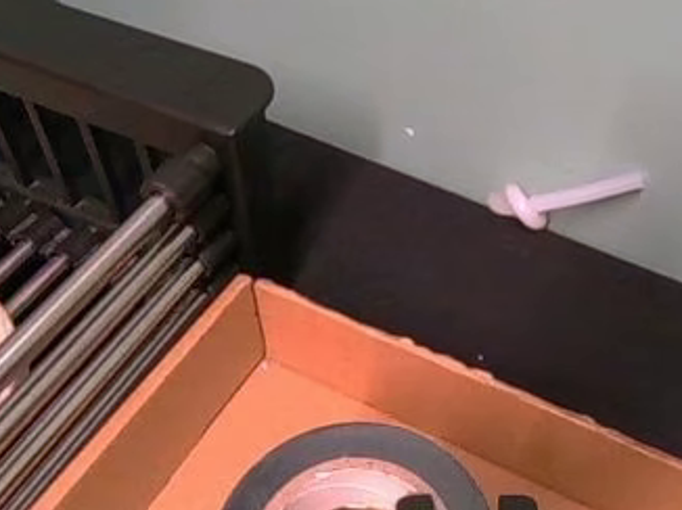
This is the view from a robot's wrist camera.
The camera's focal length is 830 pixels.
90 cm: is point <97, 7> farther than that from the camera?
no
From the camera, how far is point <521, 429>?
24.0 cm or so.
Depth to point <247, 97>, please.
25.2 cm or so.
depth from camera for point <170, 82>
It's about 25.9 cm away.
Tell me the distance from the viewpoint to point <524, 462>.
It's 25.0 cm away.
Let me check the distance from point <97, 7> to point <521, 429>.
The distance is about 29.6 cm.
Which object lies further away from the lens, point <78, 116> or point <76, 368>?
My answer is point <78, 116>.
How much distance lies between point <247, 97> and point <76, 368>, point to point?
Approximately 9.2 cm.
